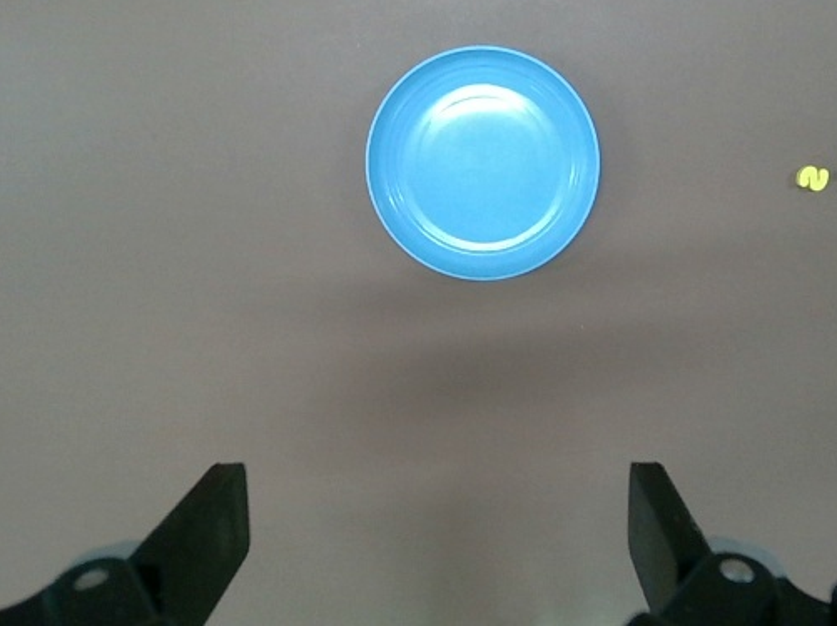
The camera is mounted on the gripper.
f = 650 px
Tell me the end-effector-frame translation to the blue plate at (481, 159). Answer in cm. 1.0 centimetres to the right, 9.0 centimetres up, 41.0 centimetres forward
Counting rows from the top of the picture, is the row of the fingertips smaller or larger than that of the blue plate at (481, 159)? larger
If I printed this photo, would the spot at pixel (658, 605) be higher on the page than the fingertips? no
